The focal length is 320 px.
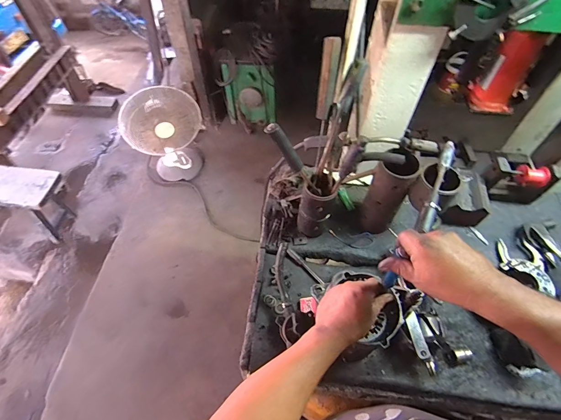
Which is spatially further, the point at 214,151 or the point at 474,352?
the point at 214,151

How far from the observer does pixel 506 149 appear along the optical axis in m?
1.446

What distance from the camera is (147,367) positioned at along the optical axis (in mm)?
1457

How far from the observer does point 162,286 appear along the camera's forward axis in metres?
1.662

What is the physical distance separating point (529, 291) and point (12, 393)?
215.8 cm

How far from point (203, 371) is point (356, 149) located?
128.1cm

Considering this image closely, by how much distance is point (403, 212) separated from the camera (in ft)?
2.937

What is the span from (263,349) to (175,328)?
1012 millimetres

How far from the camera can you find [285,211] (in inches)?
35.44

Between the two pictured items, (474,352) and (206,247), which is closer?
(474,352)

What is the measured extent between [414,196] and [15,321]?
7.251 ft

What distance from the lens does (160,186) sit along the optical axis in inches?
82.35

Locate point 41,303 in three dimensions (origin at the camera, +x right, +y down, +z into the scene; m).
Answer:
(-1.389, 0.546, 1.885)

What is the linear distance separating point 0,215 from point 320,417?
248.3 centimetres

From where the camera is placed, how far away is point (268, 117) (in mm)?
2263

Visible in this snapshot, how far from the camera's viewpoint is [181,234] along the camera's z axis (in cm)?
186.5

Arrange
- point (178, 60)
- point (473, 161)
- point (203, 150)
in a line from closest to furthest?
point (473, 161) → point (178, 60) → point (203, 150)

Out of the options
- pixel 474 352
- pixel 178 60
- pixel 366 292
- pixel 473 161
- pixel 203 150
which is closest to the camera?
pixel 366 292

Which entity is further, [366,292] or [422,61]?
[422,61]

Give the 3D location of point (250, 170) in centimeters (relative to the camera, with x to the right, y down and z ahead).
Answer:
(-20.9, -27.6, 226.3)

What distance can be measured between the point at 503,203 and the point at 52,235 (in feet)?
7.831

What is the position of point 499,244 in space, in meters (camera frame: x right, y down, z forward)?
(0.583, 0.093, 0.863)

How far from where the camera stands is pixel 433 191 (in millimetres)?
680
